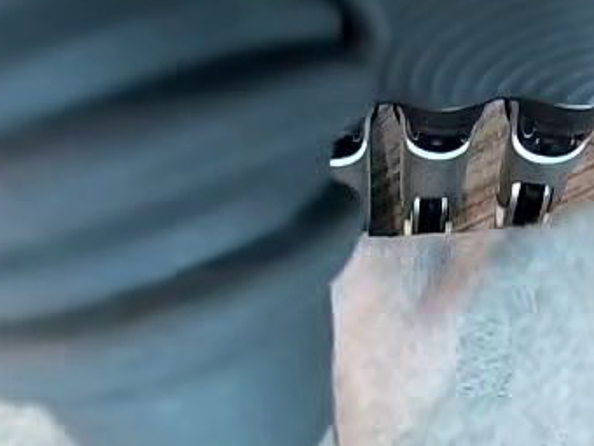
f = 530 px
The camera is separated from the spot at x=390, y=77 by 7 centimeters.
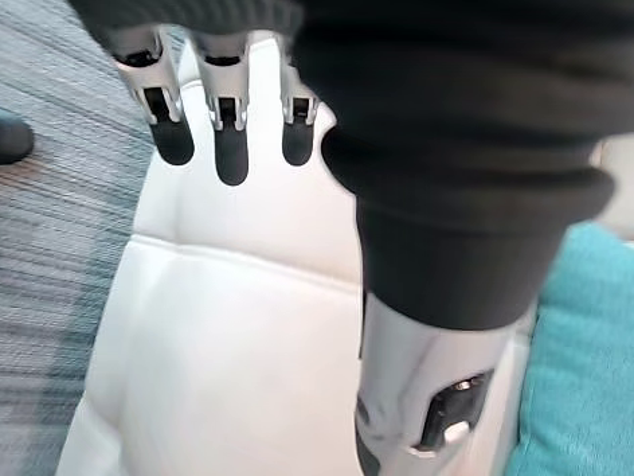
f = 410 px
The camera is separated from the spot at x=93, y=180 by 54 centimeters.
